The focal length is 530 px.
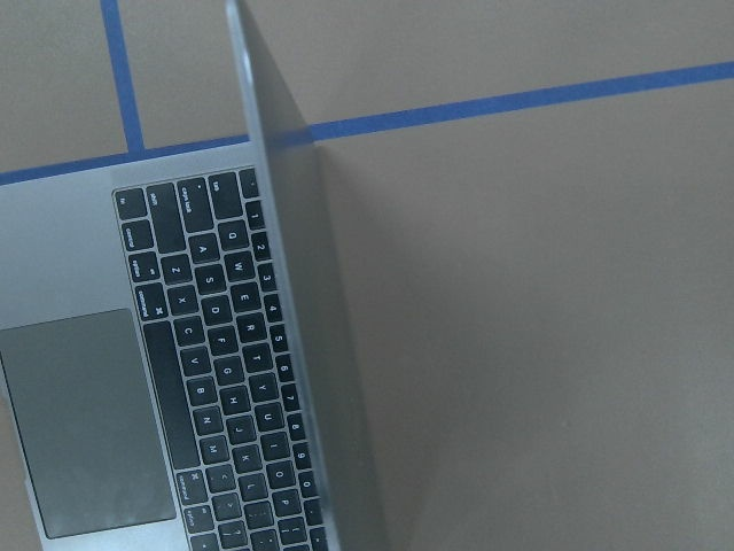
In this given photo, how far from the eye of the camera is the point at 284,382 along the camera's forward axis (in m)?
0.33

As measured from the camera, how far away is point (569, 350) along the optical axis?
0.34 metres

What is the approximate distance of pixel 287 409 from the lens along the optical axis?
33.3 cm

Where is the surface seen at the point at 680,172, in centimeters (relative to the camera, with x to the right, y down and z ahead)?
(19.5, -6.5, 33.1)

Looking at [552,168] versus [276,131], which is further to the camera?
[552,168]

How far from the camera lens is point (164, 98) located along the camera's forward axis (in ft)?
1.06

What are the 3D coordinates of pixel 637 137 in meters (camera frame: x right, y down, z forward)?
(0.167, -0.087, 0.328)

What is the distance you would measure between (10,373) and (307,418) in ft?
0.96

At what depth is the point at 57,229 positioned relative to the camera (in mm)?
321

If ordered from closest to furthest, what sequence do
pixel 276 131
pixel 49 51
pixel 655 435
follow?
1. pixel 276 131
2. pixel 49 51
3. pixel 655 435

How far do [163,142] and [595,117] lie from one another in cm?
26.5

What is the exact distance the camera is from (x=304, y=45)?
0.32m

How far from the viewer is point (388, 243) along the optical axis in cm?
33.4

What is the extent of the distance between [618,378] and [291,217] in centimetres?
28.0

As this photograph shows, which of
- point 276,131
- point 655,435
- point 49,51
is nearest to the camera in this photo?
point 276,131

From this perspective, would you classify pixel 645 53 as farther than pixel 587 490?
No

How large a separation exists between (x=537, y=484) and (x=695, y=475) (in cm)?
10.5

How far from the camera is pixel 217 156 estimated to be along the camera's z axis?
31.9 cm

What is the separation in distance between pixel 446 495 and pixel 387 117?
246mm

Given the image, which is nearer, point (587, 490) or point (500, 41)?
point (500, 41)

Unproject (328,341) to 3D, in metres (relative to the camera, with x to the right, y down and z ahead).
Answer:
(-0.013, 0.022, 0.183)

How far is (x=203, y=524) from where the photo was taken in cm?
33.7

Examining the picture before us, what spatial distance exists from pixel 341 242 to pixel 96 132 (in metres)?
0.16
